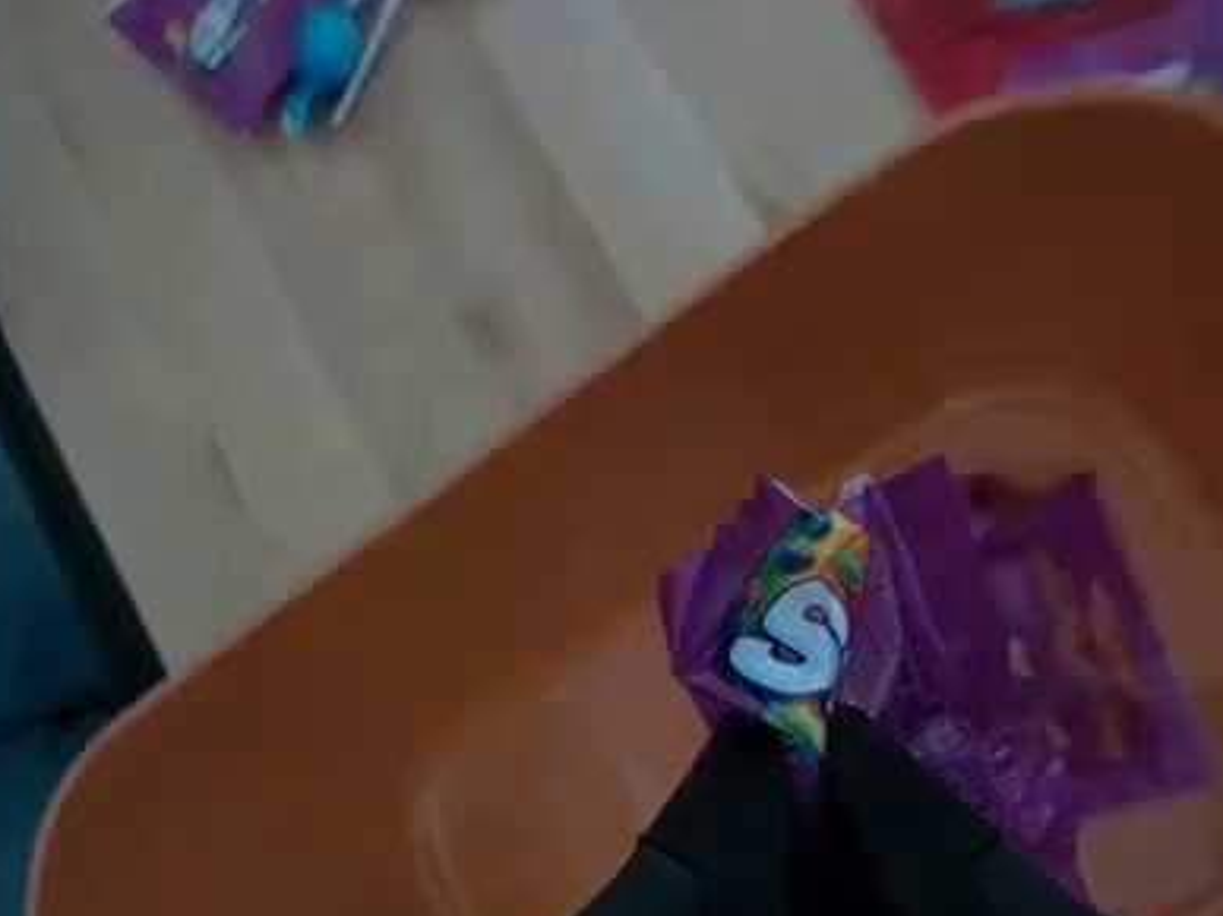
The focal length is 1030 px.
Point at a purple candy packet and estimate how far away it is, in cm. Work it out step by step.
Pixel: (1091, 671)
Edges: (1028, 511), (1150, 799)
Apparent size = √((1150 - 1028)² + (799 - 511)²) = 313 px
Physical size ≈ 7.8 cm
Depth = focal length × physical size / apparent size = 1030 × 7.8 / 313 = 25.7 cm
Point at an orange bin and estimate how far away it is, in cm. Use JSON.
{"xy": [1050, 311], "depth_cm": 23.6}
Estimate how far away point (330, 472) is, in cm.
32.8
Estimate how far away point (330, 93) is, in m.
0.32
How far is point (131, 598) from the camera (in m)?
0.35
